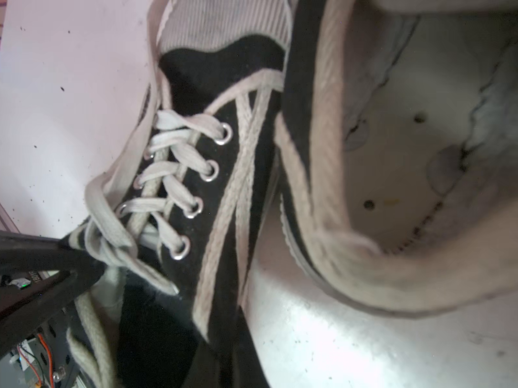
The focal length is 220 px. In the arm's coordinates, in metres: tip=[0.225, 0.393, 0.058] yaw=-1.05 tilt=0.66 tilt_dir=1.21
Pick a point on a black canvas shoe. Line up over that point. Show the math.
Black canvas shoe: at (215, 201)
Going straight down, the gripper lands at: (264, 281)
Gap right in the picture: about -0.002 m
Gap up in the picture: about 0.047 m
Picture right, in the arm's axes = (cos(yaw), sin(yaw)) = (cos(-1.05), sin(-1.05)) = (0.498, -0.867)
Picture up, in the arm's axes = (-sin(yaw), cos(yaw)) = (0.867, 0.498)
Move = gap right * picture right + gap up * picture up = -0.002 * (0.498, -0.867) + 0.047 * (0.867, 0.498) = (0.040, 0.025) m
Goal = tip + move = (0.225, 0.393) + (0.040, 0.025) = (0.265, 0.418) m
Distance to move = sqrt(0.040^2 + 0.025^2) = 0.047 m
Lined up before the move (within 0.02 m)? 0.047 >= 0.02, so no
